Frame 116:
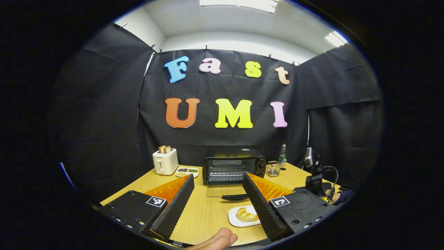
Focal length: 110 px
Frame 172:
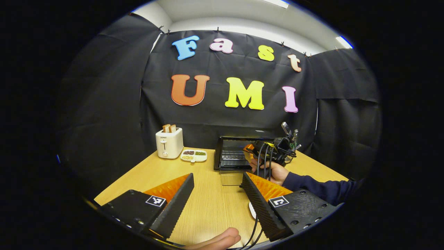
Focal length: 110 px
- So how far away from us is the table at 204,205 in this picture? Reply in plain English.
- Roughly 26.0 cm.
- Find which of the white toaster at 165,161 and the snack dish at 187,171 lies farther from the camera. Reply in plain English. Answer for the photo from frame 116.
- The snack dish.
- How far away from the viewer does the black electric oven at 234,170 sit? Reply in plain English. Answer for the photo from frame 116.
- About 64.2 cm from the camera.
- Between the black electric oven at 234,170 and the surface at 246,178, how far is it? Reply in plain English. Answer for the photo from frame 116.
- Estimated: 56.3 cm.
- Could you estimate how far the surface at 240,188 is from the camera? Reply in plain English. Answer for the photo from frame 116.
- I'd say 49.1 cm.
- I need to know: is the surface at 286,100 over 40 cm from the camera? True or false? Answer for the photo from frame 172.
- True
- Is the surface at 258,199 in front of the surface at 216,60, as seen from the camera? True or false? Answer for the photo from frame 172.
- True
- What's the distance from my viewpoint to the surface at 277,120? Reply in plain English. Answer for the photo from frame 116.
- Looks like 94.1 cm.
